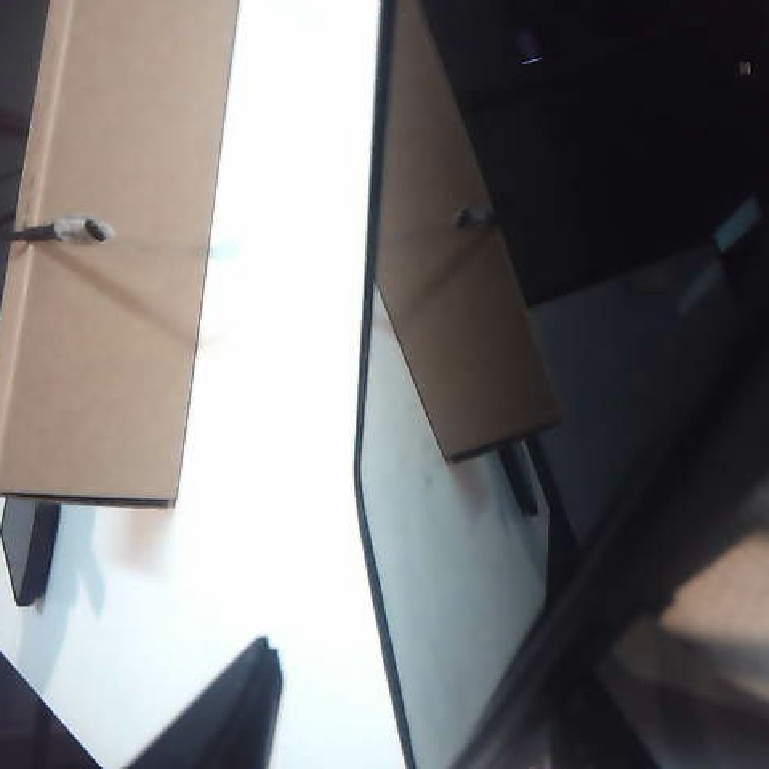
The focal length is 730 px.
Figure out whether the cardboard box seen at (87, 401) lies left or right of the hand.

left

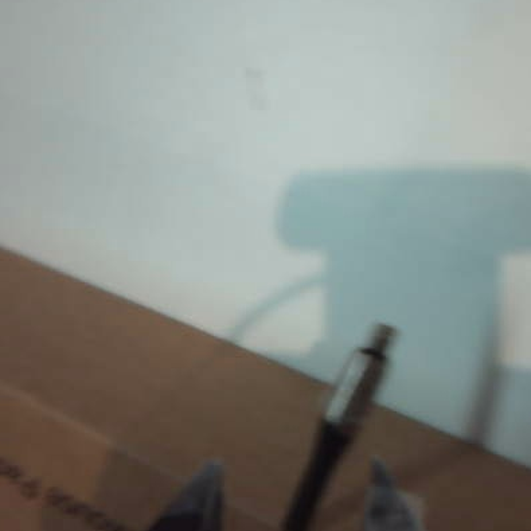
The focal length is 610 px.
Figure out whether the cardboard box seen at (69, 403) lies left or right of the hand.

left

